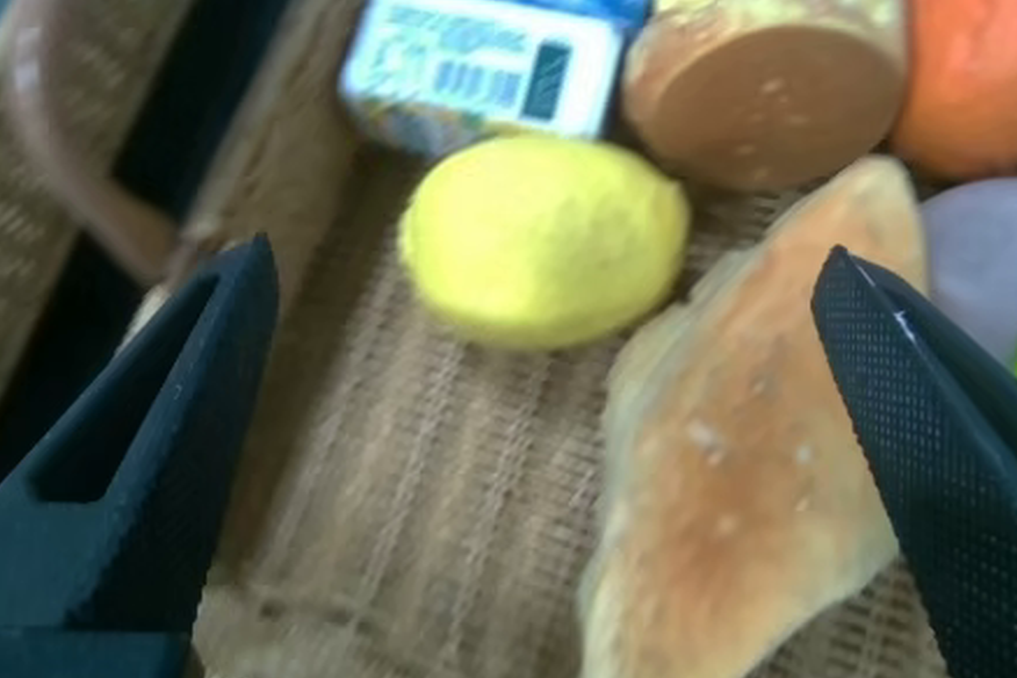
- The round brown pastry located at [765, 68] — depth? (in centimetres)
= 19.4
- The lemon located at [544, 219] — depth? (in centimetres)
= 19.2
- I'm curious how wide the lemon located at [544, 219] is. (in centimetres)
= 7.7
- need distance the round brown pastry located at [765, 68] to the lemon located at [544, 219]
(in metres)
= 0.069
